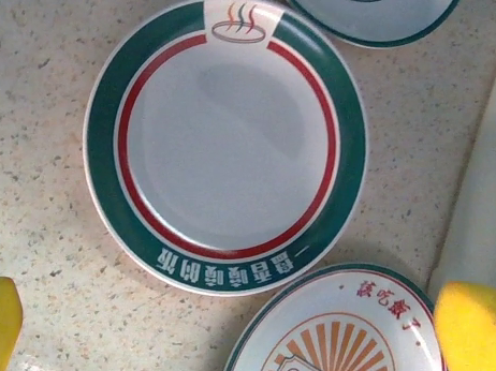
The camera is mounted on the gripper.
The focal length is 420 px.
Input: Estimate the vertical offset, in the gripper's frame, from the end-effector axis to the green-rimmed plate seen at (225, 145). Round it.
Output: Down by 0.05 m
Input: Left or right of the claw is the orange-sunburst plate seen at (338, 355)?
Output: Right
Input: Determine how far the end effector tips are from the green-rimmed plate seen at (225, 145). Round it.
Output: 0.18 m
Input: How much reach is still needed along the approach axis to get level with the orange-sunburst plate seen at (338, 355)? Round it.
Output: 0.13 m
